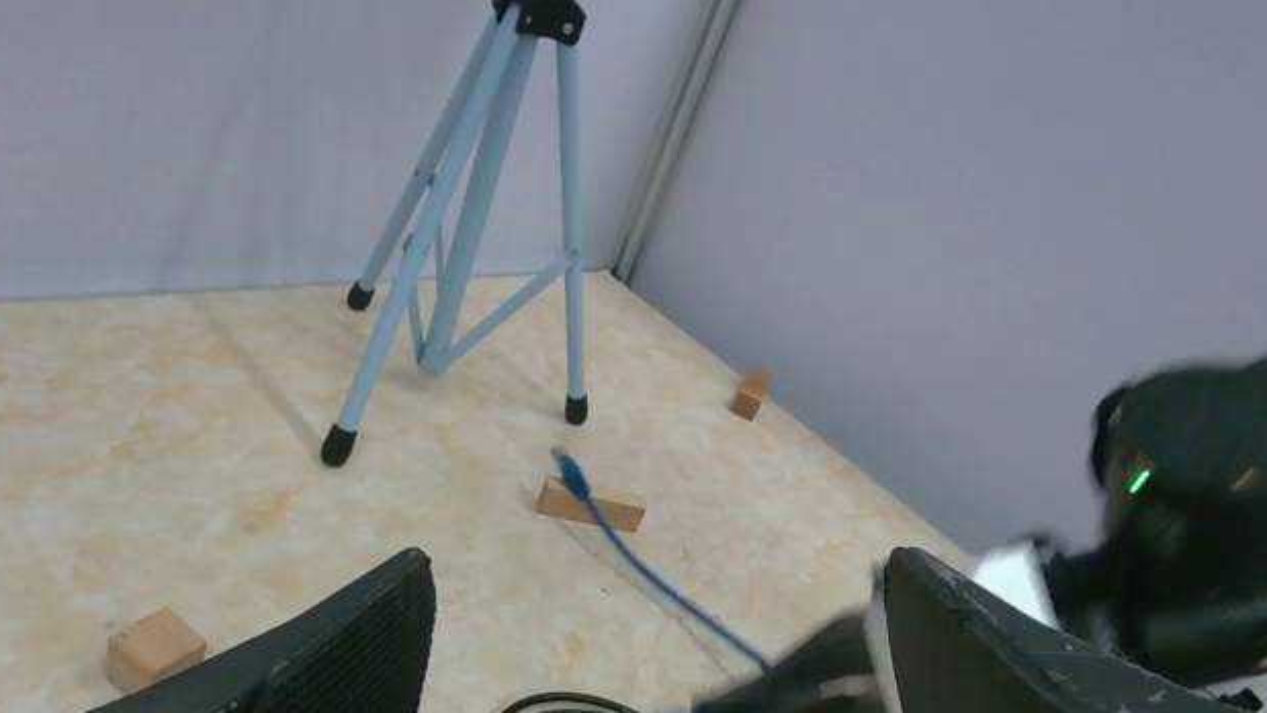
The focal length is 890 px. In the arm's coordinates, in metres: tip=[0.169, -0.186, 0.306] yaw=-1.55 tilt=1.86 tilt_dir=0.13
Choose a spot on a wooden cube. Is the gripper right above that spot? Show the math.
Wooden cube: at (156, 650)
Spot straight below the gripper: below the image
Error right in the image ≈ -0.151 m
Error up in the image ≈ 0.178 m
Image right, in the arm's axes = (cos(yaw), sin(yaw)) = (cos(-1.55), sin(-1.55)) = (0.021, -1.000)
Image up, in the arm's axes = (-sin(yaw), cos(yaw)) = (1.000, 0.021)
Move = error right · image right + error up · image up = -0.151 · (0.021, -1.000) + 0.178 · (1.000, 0.021) = (0.175, 0.155) m
Goal = tip + move = (0.169, -0.186) + (0.175, 0.155) = (0.344, -0.031) m
Length of the move = √(0.175² + 0.155²) = 0.234 m
Lined up (within 0.02 m)? 0.234 ≥ 0.02, so no
